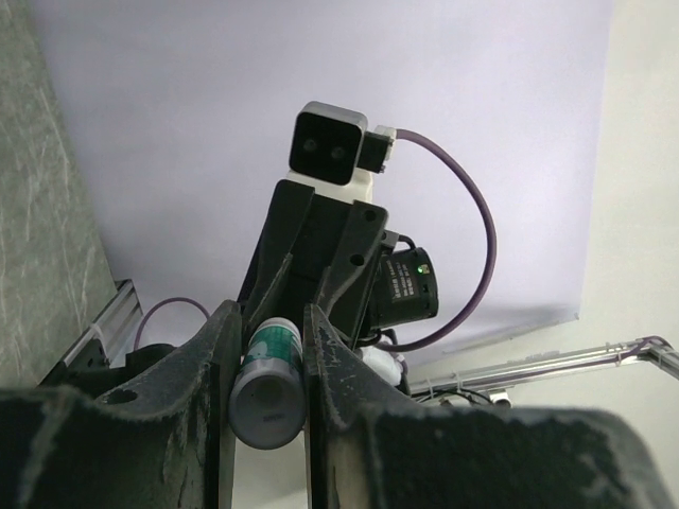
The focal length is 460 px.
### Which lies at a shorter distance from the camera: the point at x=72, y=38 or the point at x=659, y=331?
point at x=72, y=38

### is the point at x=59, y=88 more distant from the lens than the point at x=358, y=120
Yes.

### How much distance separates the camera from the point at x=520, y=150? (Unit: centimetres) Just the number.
84.6

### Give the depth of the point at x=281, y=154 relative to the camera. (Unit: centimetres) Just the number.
73.6

